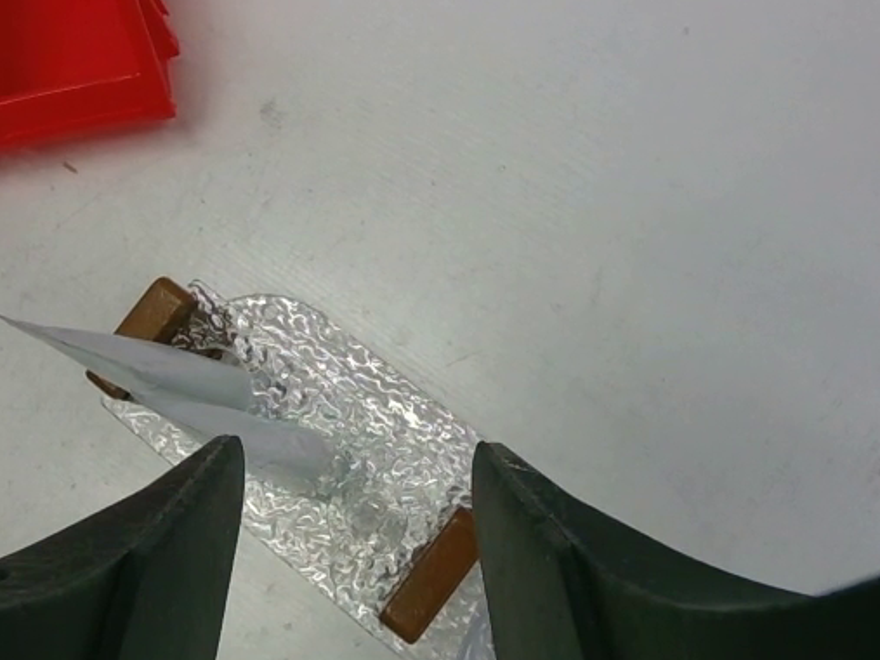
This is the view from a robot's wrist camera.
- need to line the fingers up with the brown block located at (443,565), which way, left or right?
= right
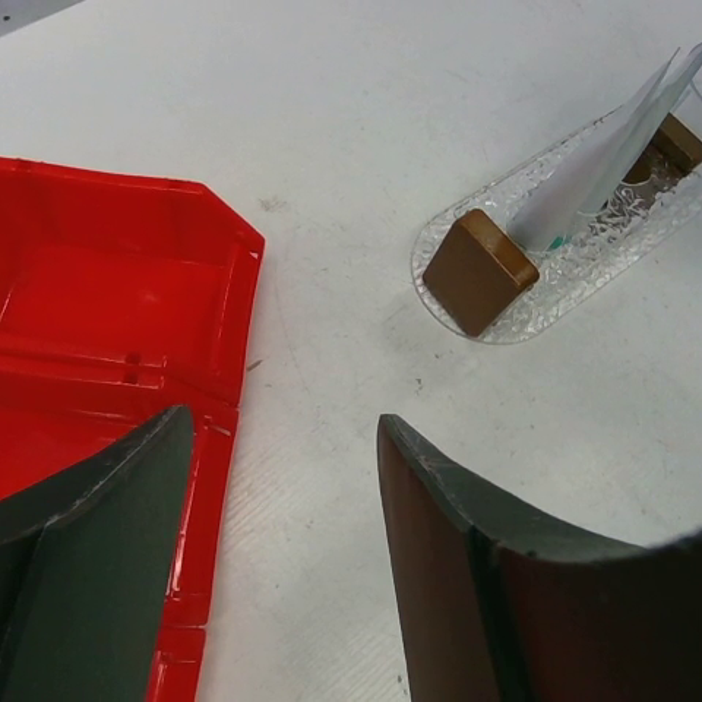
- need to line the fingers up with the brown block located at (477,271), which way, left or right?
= right
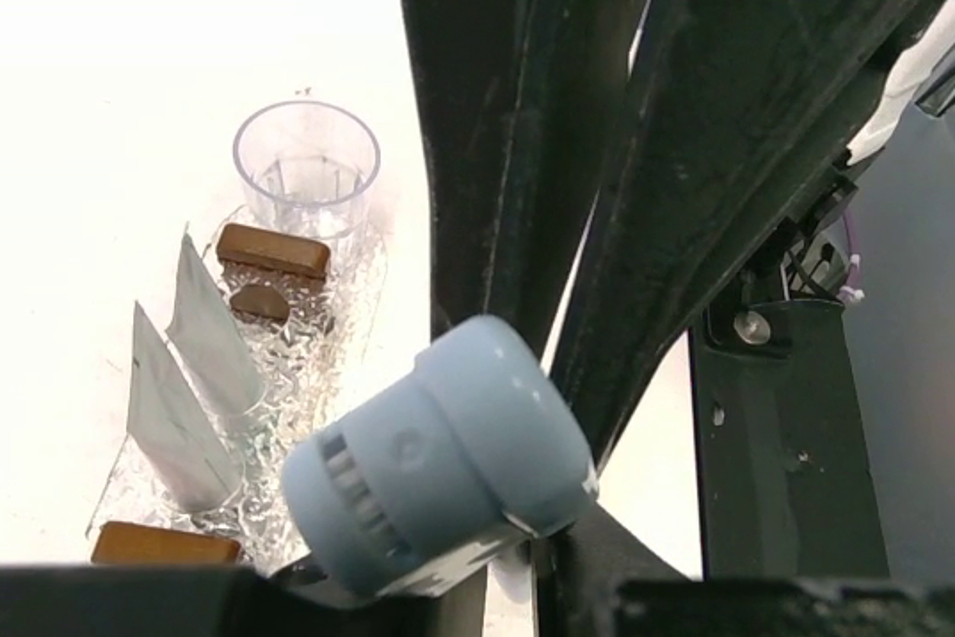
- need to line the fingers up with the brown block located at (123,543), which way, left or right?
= left
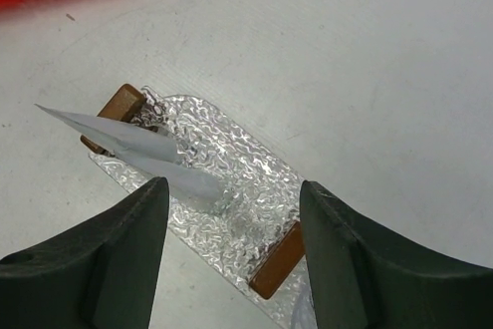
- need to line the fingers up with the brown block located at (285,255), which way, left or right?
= right
